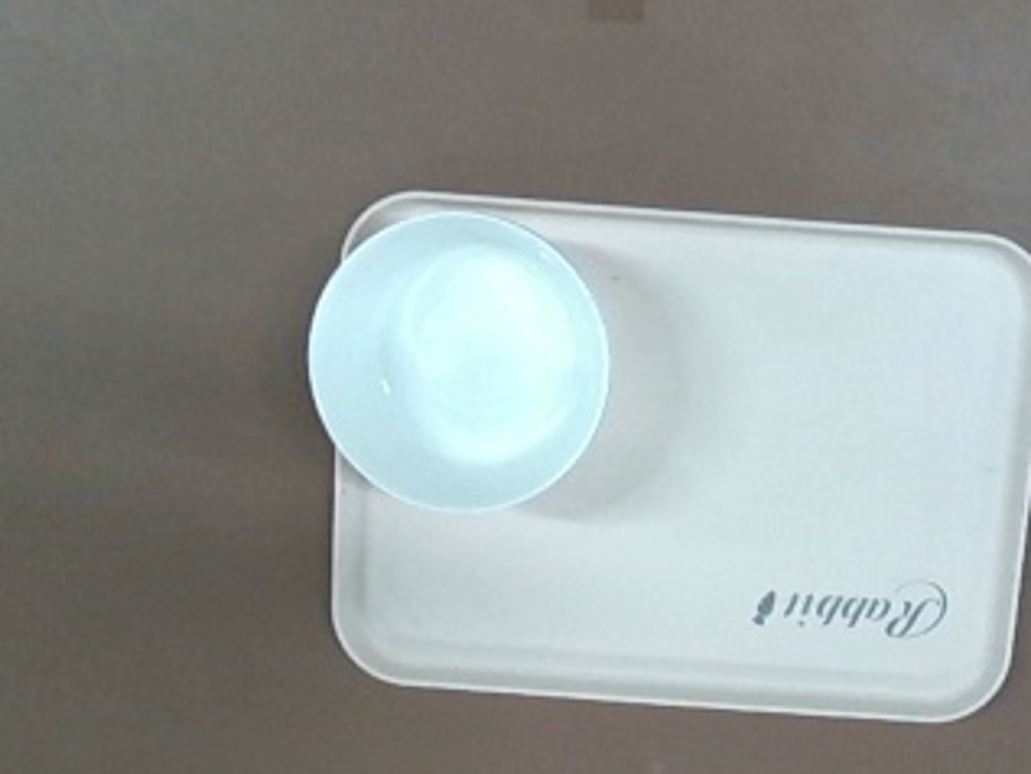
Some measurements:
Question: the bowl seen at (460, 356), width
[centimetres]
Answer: Around 12 centimetres.

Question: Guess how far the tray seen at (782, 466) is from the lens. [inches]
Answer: Around 22 inches.

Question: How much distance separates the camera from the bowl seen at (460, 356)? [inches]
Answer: Around 21 inches.

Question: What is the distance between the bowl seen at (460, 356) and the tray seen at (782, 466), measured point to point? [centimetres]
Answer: Around 15 centimetres.

